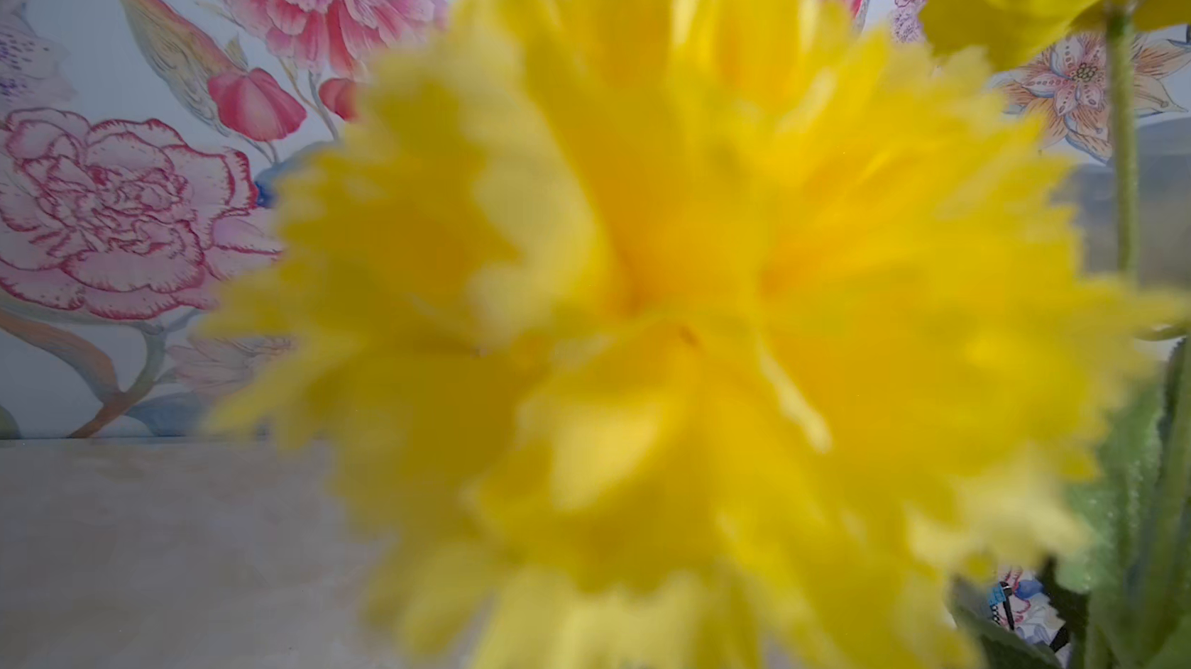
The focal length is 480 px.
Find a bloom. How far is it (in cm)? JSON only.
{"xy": [121, 219], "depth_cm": 28.5}
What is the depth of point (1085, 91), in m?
0.620
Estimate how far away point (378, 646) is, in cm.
33.5
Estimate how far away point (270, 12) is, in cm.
26.8
